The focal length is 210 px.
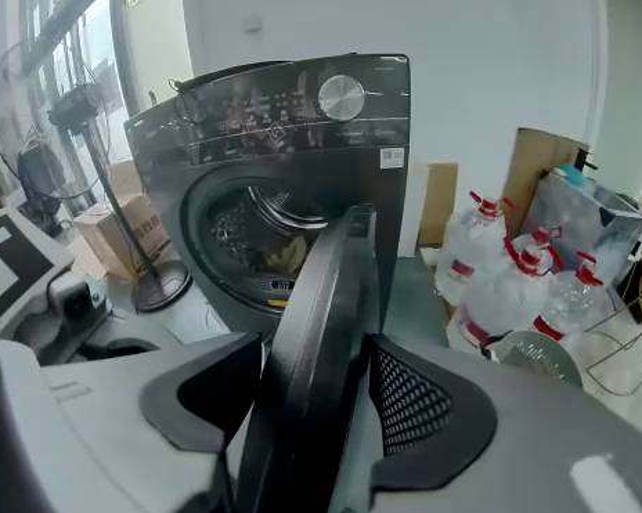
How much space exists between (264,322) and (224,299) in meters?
0.157

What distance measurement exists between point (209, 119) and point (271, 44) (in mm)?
831

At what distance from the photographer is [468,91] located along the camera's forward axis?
2.200 feet

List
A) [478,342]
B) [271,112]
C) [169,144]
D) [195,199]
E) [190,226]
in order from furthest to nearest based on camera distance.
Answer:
[478,342] → [190,226] → [195,199] → [169,144] → [271,112]

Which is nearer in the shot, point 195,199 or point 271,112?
point 271,112

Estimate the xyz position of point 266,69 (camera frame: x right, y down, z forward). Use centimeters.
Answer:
(-7.9, -26.9, 23.0)

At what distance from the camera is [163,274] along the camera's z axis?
110.7cm

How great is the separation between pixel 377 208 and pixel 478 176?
38.83 inches

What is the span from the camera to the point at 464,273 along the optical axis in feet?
2.700

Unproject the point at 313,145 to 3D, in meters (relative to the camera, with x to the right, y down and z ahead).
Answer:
(-0.012, -0.173, 0.300)

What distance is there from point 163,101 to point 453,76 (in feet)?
3.583

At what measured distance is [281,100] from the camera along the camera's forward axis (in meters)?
0.257

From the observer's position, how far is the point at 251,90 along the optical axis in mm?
250

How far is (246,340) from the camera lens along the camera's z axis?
0.097m

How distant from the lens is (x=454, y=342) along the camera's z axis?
0.748 m

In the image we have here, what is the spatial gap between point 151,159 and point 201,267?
326mm

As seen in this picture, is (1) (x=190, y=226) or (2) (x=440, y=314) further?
(2) (x=440, y=314)

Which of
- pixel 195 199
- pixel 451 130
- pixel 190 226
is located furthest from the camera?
pixel 451 130

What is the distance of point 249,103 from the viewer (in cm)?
26.2

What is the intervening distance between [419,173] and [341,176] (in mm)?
638

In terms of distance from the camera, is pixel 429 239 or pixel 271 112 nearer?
pixel 271 112

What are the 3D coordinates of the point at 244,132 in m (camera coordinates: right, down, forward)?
(-0.125, -0.200, 0.292)

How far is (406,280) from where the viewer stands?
1042 millimetres
